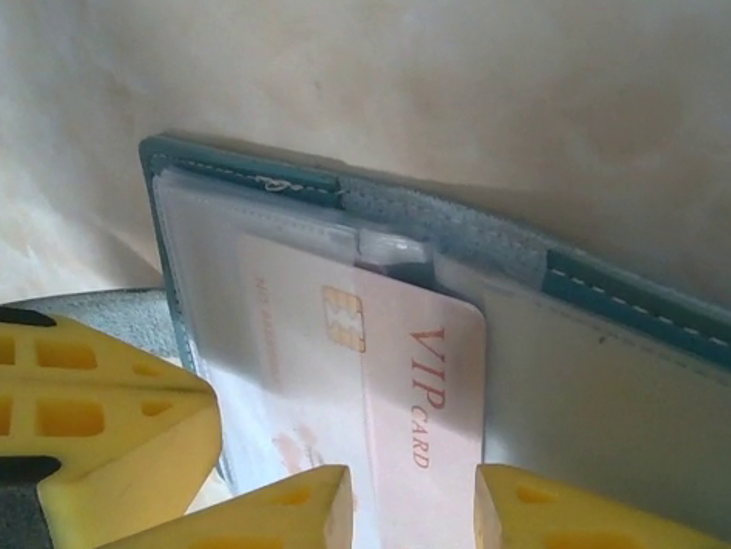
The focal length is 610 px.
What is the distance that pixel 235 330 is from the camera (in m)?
0.133

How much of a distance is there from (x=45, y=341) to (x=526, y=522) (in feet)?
0.310

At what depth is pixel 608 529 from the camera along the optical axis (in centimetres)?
6.9

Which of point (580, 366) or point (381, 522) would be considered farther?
point (381, 522)

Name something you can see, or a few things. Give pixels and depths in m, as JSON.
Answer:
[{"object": "credit card", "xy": [395, 364], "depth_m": 0.106}, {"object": "card holder", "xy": [657, 295], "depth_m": 0.078}]

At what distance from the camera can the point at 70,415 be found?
0.106 m

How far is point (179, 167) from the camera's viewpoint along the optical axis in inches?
5.16

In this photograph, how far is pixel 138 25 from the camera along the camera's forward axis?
0.413 feet

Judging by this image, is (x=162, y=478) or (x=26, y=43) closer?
(x=162, y=478)

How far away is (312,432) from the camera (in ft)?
0.425

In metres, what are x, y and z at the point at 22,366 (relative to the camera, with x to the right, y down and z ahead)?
(-0.059, 0.016, 0.109)

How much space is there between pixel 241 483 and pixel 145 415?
0.209ft

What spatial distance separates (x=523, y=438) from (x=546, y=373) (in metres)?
0.014

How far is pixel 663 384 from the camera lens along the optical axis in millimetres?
79

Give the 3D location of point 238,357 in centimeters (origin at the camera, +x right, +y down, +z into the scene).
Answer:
(-2.8, 1.8, 13.7)

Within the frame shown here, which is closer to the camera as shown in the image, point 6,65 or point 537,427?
point 537,427

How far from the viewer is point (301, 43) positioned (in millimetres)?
101

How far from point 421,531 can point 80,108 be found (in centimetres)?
12.7
